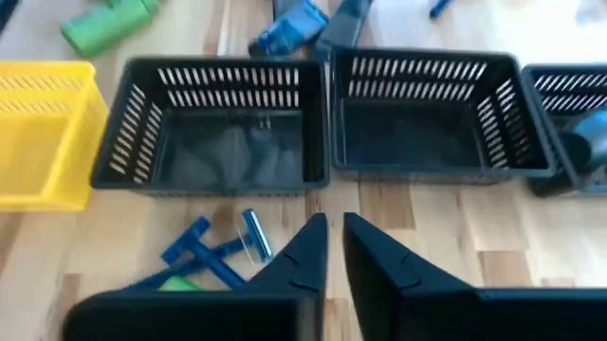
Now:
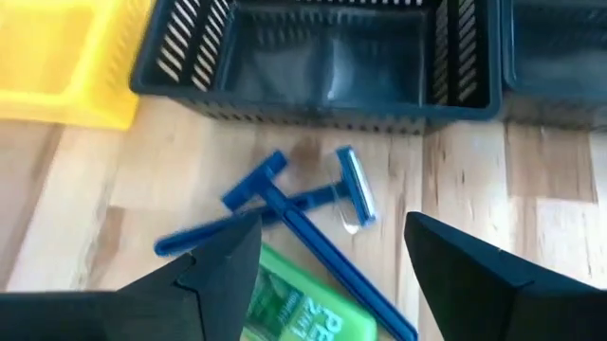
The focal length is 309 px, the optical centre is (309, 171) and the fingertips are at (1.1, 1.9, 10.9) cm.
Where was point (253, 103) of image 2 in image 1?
[182, 189]
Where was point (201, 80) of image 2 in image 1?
[143, 171]
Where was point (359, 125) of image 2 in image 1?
[258, 194]
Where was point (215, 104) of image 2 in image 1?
[155, 191]
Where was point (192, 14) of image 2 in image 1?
[134, 126]
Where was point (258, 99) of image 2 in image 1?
[185, 186]
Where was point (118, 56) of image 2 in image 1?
[74, 157]
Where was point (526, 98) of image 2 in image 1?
[350, 172]
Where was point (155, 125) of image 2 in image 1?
[105, 205]
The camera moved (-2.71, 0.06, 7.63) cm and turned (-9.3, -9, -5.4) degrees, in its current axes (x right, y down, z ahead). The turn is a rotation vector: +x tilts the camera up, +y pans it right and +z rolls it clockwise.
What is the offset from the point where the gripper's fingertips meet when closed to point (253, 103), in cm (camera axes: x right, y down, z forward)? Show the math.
Match in image 1: (182, 189)
Lens distortion: small
With the camera's turn undone = (182, 189) rotated by (9.3, 9, 5.4) degrees = (236, 130)
Parallax in y = 130 - 103 = 27 px
Pixels from centre = 130 - 171 = -41 px
Depth = (focal length * move down - pixels from centre * move ahead) / parallax = (309 * 0.06 - (-41) * 7.63) / 27 = (18.54 - (-312.83)) / 27 = 331.37 / 27 = 12.3 cm
Right of the camera = (x - centre x) * depth / focal length = (253 - 309) * 12.3 / 309 = -2.2 cm
Down from the camera = (y - centre y) * depth / focal length = (103 - 171) * 12.3 / 309 = -2.7 cm
Offset = (right, down, depth) - fingertips = (-2.2, -2.7, 12.3) - (1.1, 1.9, 10.9) = (-3.3, -4.6, 1.4) cm
Between the fingers? no
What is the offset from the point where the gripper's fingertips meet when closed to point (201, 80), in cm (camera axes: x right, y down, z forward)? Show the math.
Match in image 1: (143, 171)
Lens distortion: small
With the camera's turn undone = (143, 171) rotated by (9.3, 9, 5.4) degrees = (202, 109)
Parallax in y = 109 - 80 = 29 px
Pixels from centre = 109 - 171 = -62 px
Depth = (focal length * move down - pixels from centre * move ahead) / parallax = (309 * 0.06 - (-62) * 7.63) / 29 = (18.54 - (-473.06)) / 29 = 491.6 / 29 = 17.0 cm
Right of the camera = (x - centre x) * depth / focal length = (201 - 309) * 17.0 / 309 = -5.9 cm
Down from the camera = (y - centre y) * depth / focal length = (80 - 171) * 17.0 / 309 = -5.0 cm
Offset = (right, down, depth) - fingertips = (-5.9, -5.0, 17.0) - (1.1, 1.9, 10.9) = (-7.0, -6.9, 6.1) cm
Between the fingers? no
